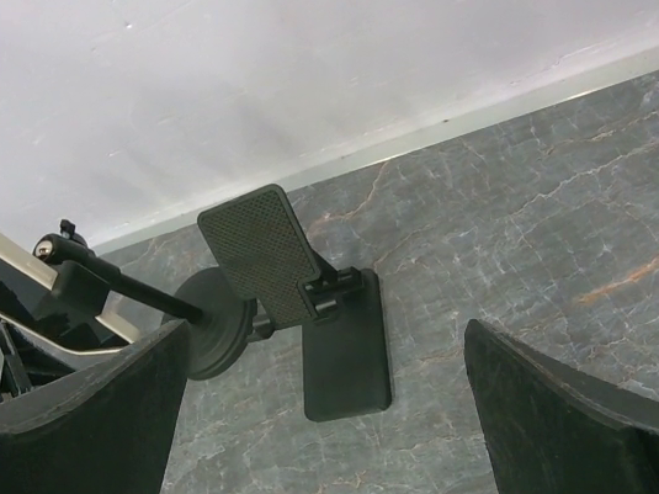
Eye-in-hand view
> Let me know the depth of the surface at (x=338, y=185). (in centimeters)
The camera is 47cm from the surface at (x=338, y=185).
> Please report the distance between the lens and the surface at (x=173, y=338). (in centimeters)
Maybe 13cm.
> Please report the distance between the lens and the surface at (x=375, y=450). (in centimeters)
33cm, roughly.
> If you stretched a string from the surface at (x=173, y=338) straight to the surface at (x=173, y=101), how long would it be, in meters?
About 0.37m.
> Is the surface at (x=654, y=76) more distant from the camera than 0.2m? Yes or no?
Yes.
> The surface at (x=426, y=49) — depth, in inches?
I'd say 15in.
